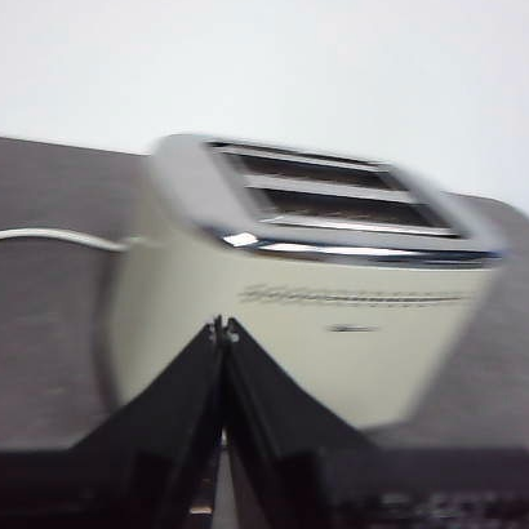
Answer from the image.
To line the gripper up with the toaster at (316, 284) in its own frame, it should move 54 mm to the right and 80 mm down.
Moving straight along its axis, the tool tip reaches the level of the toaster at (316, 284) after 186 mm.
